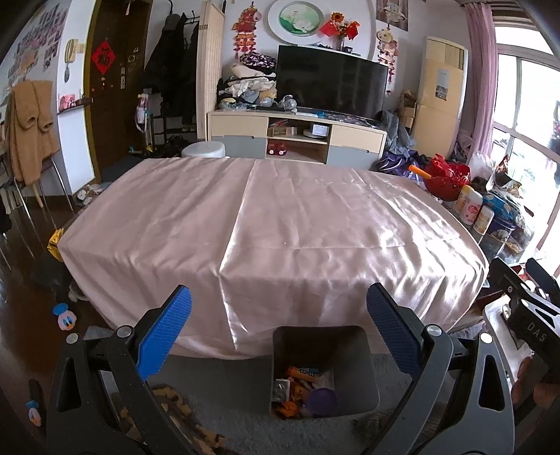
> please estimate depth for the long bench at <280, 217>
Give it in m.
about 0.417 metres
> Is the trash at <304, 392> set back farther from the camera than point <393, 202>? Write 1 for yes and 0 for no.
0
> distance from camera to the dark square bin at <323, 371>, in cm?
about 46.8 centimetres
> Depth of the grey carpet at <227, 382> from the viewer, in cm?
about 44.0 centimetres
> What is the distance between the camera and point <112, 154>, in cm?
about 167.1 centimetres
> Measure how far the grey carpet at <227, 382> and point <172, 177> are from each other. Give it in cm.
about 57.2 centimetres
